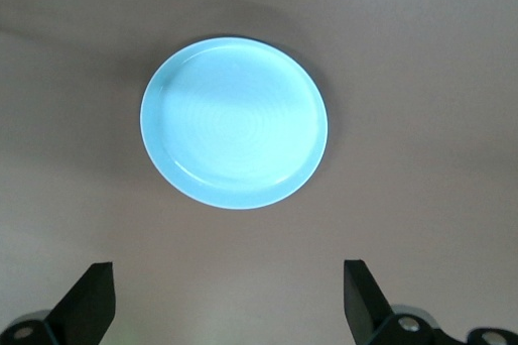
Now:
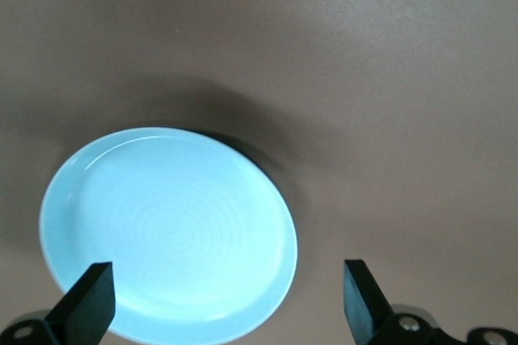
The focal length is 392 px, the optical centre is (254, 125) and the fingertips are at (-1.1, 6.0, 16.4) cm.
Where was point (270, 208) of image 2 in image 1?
[304, 94]
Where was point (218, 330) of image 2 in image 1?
[272, 193]
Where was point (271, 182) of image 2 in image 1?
[303, 70]
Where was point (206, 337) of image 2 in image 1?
[263, 199]
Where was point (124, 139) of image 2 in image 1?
[191, 53]
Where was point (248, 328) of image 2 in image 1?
[294, 189]
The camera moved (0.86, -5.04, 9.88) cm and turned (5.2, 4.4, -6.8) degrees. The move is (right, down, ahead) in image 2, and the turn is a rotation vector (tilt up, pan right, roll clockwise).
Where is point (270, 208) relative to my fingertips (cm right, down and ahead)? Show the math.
Same point in image 1: (304, 94)
Lens distortion: small
With the camera's turn undone = (304, 94) rotated by (-5.2, -4.4, 6.8) degrees = (275, 134)
Disparity in y = 134 - 208 = -74 px
Pixels from centre = 134 - 125 = 9 px
Depth = (focal length × move down - pixels from centre × move ahead) / disparity = (392 × (-5.04) - 9 × 9.88) / (-74) = (-1975.68 - 88.92) / (-74) = -2064.6 / (-74) = 27.9 cm
Right of the camera = (x - centre x) × depth / focal length = (270 - 254) × 27.9 / 392 = 1.1 cm
Down from the camera = (y - centre y) × depth / focal length = (208 - 125) × 27.9 / 392 = 5.9 cm
From the fingertips = (right, down, depth) - fingertips = (1.1, 5.9, 27.9) - (-1.1, 6.0, 16.4) = (2.2, -0.1, 11.5) cm
Would the fingertips close on that exact spot? no
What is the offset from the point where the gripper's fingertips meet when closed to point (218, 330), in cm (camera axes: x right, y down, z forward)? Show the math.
Same point in image 1: (272, 193)
Lens distortion: small
With the camera's turn undone = (272, 193) rotated by (-5.2, -4.4, 6.8) degrees = (232, 230)
Disparity in y = 230 - 330 = -100 px
Pixels from centre = 230 - 125 = 105 px
Depth = (focal length × move down - pixels from centre × move ahead) / disparity = (392 × (-5.04) - 105 × 9.88) / (-100) = (-1975.68 - 1037.4) / (-100) = -3013.08 / (-100) = 30.1 cm
Right of the camera = (x - centre x) × depth / focal length = (218 - 254) × 30.1 / 392 = -2.8 cm
Down from the camera = (y - centre y) × depth / focal length = (330 - 125) × 30.1 / 392 = 15.7 cm
From the fingertips = (right, down, depth) - fingertips = (-2.8, 15.7, 30.1) - (-1.1, 6.0, 16.4) = (-1.7, 9.7, 13.7) cm
Would the fingertips close on that exact spot? no
